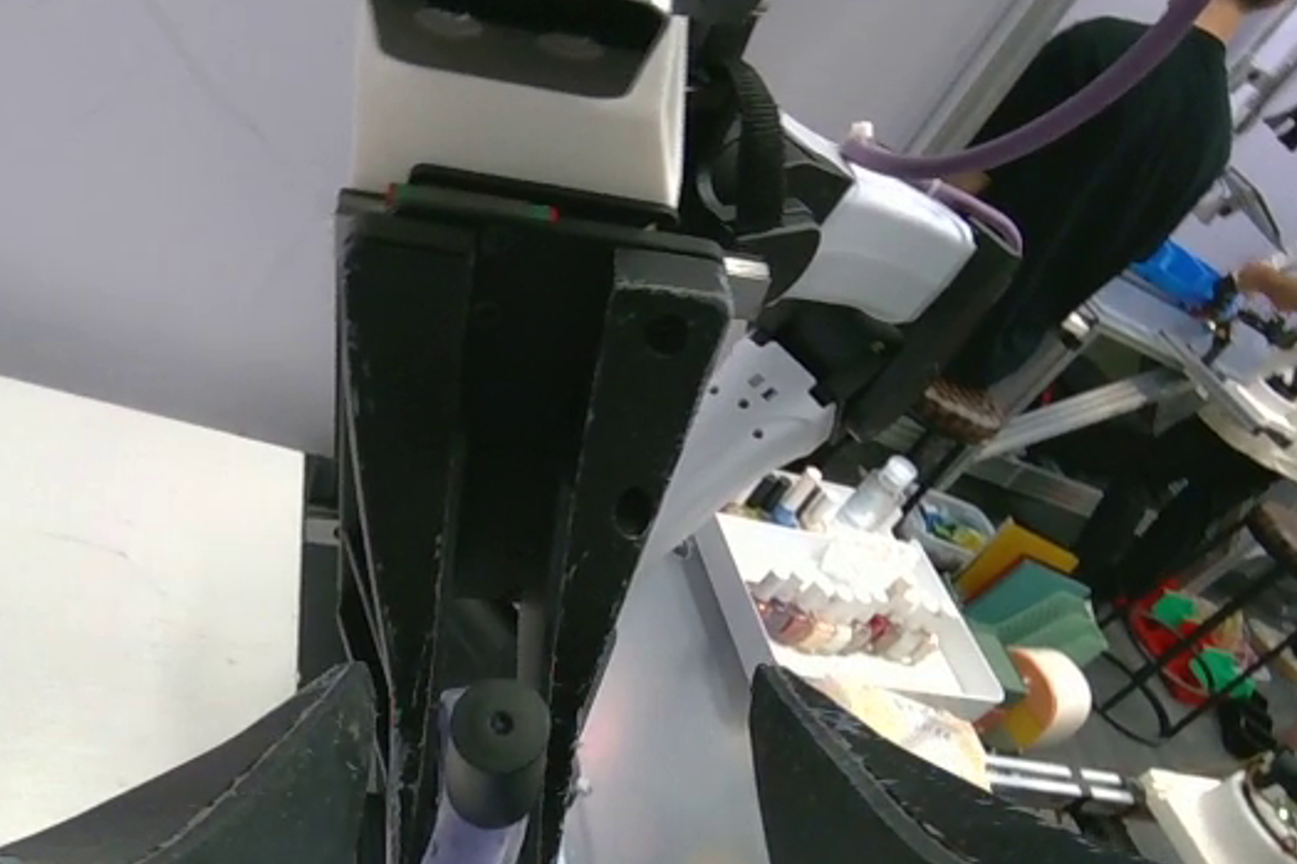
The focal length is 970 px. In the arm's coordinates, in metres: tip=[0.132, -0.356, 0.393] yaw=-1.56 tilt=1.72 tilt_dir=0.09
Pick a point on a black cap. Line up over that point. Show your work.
Black cap: pixel (496, 756)
Going straight down, the gripper lands at: (546, 703)
Gap right in the picture ≈ -0.006 m
Gap up in the picture ≈ -0.011 m
Picture right, in the arm's axes = (cos(yaw), sin(yaw)) = (cos(-1.56), sin(-1.56)) = (0.011, -1.000)
Picture up, in the arm's axes = (-sin(yaw), cos(yaw)) = (1.000, 0.011)
Move = gap right × picture right + gap up × picture up = -0.006 × (0.011, -1.000) + (-0.011) × (1.000, 0.011) = (-0.011, 0.006) m
Goal = tip + move = (0.132, -0.356) + (-0.011, 0.006) = (0.121, -0.350) m
Length of the move = √((-0.011)² + 0.006²) = 0.013 m
Lined up before moving (within 0.02 m)? 0.013 < 0.02, so yes
